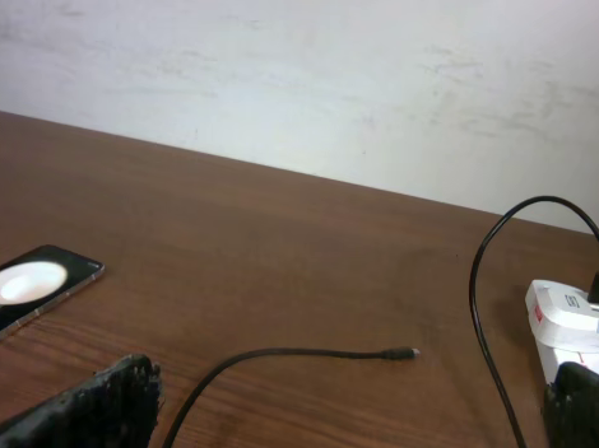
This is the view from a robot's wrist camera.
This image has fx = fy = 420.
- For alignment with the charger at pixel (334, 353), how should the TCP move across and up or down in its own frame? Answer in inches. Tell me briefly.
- Go 0.8 in left and 6.2 in down.
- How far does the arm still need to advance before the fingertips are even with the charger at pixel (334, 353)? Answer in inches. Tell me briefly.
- The charger at pixel (334, 353) is 7.4 in ahead.
